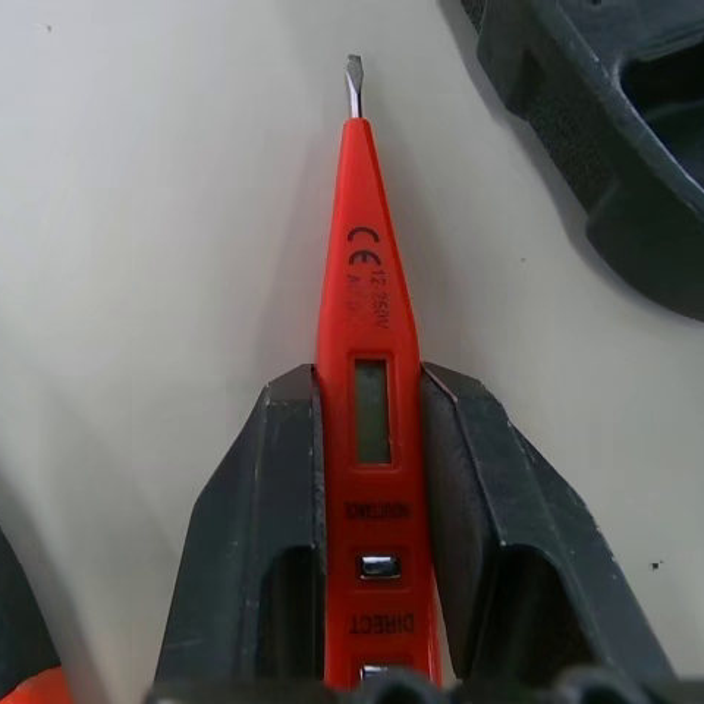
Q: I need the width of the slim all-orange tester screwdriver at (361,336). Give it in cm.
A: The slim all-orange tester screwdriver at (361,336): about 1.6 centimetres.
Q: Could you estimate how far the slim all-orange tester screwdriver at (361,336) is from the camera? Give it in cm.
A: The depth is 8.9 centimetres.
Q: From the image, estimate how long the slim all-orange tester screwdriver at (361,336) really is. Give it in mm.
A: 87 millimetres.
